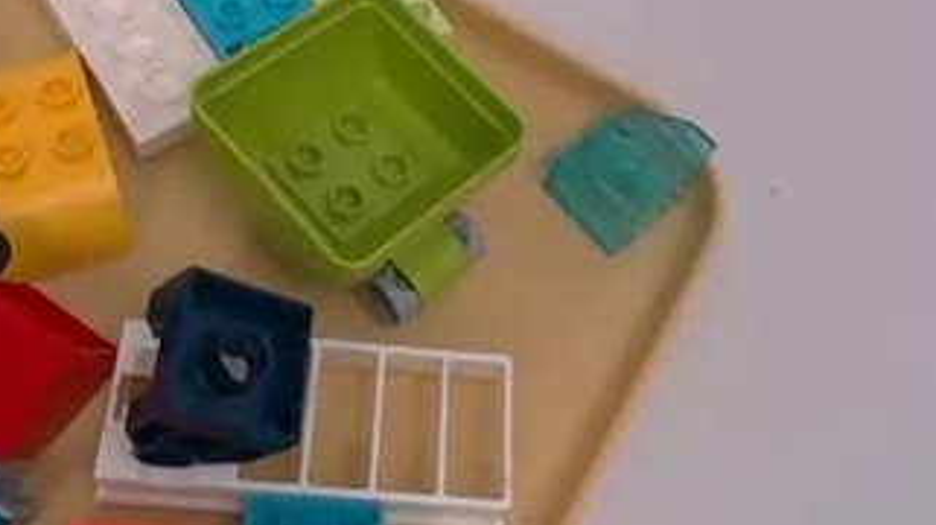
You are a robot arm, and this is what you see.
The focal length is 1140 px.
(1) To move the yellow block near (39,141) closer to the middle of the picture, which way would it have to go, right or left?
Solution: right
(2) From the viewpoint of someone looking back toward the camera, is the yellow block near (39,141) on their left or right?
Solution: right
